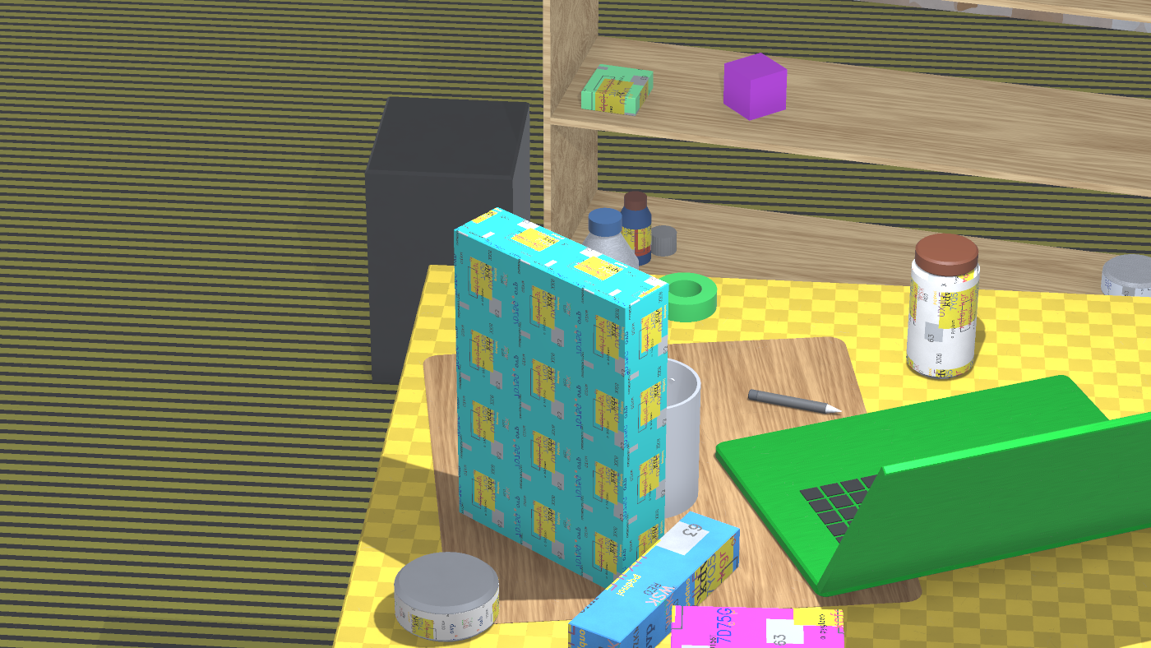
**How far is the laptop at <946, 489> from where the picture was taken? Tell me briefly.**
Close to 267 cm.

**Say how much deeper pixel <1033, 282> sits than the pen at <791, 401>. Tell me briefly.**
Looks like 142 cm.

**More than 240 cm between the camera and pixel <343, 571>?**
Yes

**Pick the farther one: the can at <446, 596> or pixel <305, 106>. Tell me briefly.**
Pixel <305, 106>, I'd say.

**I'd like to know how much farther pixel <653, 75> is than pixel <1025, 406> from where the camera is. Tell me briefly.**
143 cm behind.

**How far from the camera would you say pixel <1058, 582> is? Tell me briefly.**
282 cm.

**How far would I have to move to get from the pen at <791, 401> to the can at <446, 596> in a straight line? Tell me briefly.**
~45 cm

